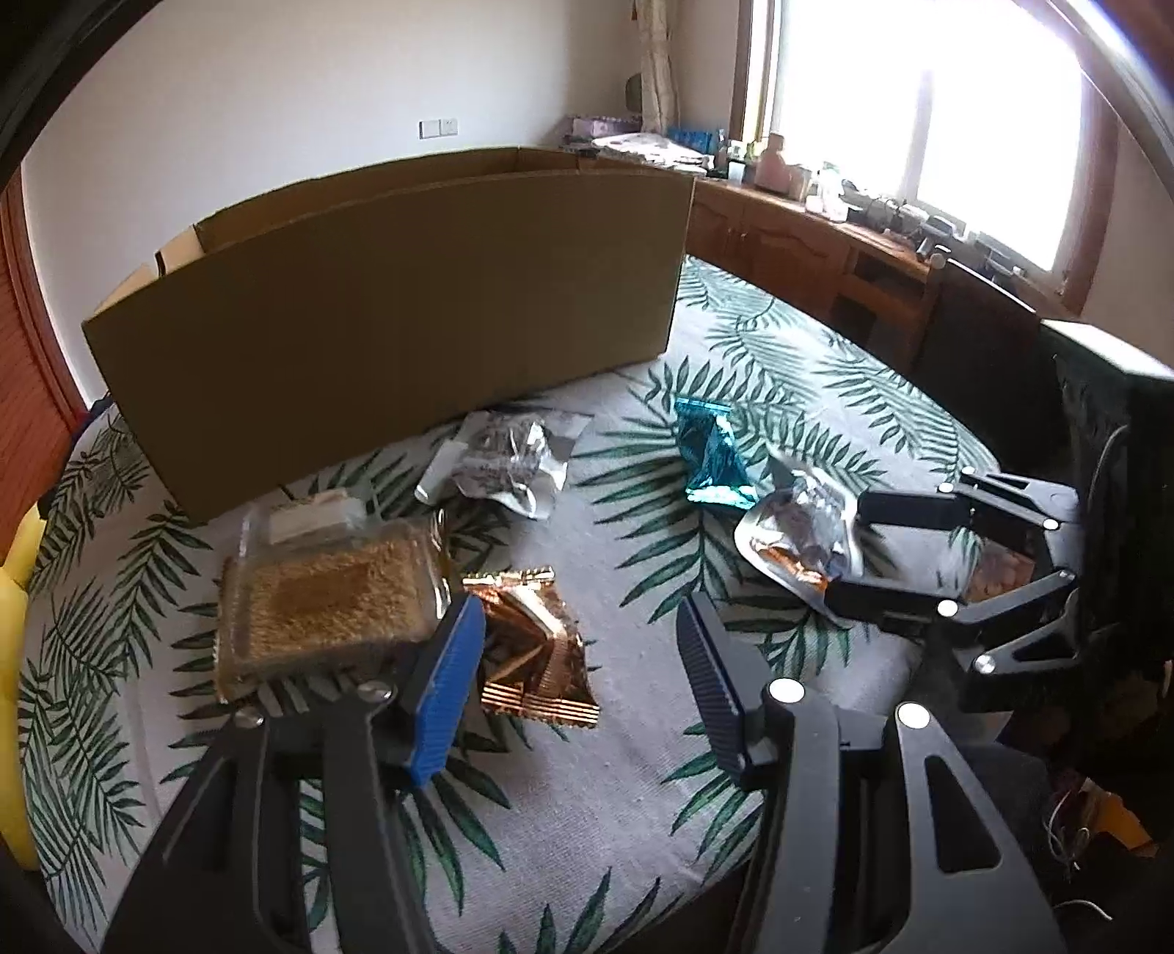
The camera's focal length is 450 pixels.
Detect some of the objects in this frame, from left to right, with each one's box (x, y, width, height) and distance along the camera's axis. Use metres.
cardboard box: [84, 149, 609, 373], 0.148 m
clear plastic food package: [215, 490, 237, 211], 0.137 m
silver foil pouch: [415, 409, 176, 111], 0.185 m
copper foil candy wrapper: [464, 567, 135, 161], 0.125 m
blue foil candy wrapper: [675, 398, 84, 112], 0.199 m
wooden desk: [687, 180, 249, 190], 0.963 m
silver foil pouch: [734, 453, 129, 173], 0.170 m
pink bottle: [754, 133, 37, 62], 1.239 m

